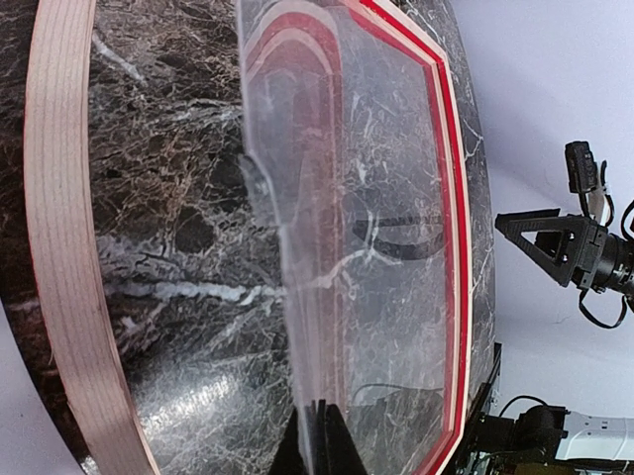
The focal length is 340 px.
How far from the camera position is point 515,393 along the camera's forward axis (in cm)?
59.0

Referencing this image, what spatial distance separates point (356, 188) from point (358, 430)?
0.498 feet

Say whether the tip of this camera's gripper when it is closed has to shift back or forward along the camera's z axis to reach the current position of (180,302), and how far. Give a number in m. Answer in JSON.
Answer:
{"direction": "forward", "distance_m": 0.019}

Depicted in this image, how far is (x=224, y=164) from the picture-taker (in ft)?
0.412

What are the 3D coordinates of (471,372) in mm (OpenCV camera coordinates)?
(222, 184, 405)

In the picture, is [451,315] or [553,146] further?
[553,146]

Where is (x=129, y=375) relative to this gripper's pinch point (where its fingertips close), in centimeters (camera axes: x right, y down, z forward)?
(-6.1, -0.9, 0.2)

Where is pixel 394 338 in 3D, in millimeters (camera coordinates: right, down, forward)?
(60, 70, 227)

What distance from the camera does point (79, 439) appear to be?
7.8 cm

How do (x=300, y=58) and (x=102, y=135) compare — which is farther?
(x=300, y=58)

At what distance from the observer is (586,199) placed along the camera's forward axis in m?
0.268

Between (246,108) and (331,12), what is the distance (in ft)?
0.345

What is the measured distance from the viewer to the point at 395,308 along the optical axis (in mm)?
227

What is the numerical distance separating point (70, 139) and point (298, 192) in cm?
10.0

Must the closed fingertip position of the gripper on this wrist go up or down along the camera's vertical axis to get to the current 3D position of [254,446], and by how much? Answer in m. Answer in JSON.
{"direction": "down", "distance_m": 0.040}

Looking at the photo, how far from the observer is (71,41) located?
0.245 ft

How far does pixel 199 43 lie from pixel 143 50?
0.084ft

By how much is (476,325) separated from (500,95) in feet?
1.281

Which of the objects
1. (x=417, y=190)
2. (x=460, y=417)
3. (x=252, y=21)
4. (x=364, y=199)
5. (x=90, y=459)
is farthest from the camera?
(x=460, y=417)

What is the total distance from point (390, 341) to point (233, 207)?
0.497ft

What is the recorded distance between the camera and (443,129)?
1.001 ft

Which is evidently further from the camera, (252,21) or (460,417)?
(460,417)

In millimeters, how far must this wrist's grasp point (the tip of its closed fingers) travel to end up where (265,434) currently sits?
62

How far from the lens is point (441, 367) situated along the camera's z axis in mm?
306

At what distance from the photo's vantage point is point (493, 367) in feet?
1.802

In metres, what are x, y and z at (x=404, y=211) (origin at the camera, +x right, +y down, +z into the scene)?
(0.069, -0.020, 0.239)

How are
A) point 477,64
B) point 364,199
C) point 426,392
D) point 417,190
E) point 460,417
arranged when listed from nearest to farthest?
point 364,199
point 417,190
point 426,392
point 460,417
point 477,64
